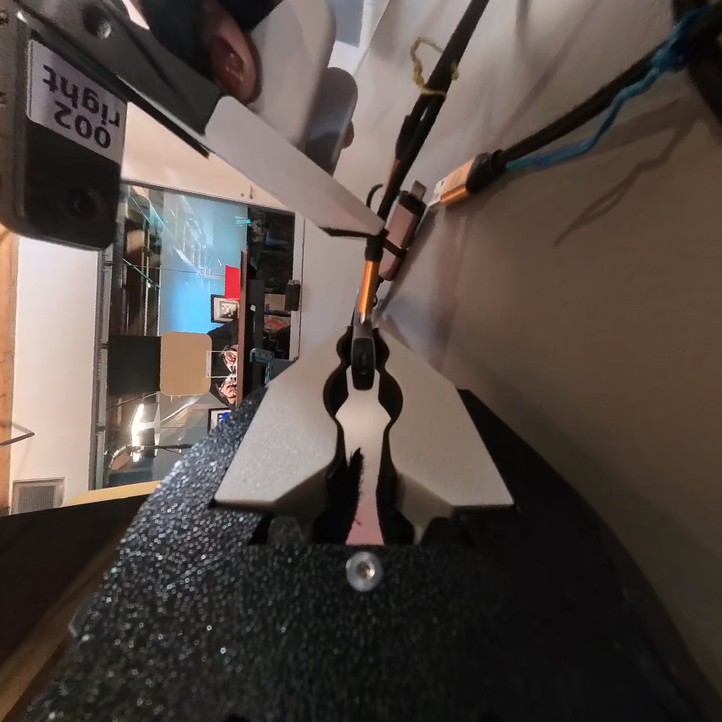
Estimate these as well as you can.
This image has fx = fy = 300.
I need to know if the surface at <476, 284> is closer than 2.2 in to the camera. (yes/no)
No
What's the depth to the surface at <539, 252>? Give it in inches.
I'd estimate 3.7 in.
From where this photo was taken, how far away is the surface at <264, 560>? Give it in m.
Around 0.051 m.
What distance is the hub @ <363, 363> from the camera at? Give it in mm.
112 mm from the camera.
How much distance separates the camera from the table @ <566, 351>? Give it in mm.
Looks like 85 mm.
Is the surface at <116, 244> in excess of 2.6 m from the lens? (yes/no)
Yes
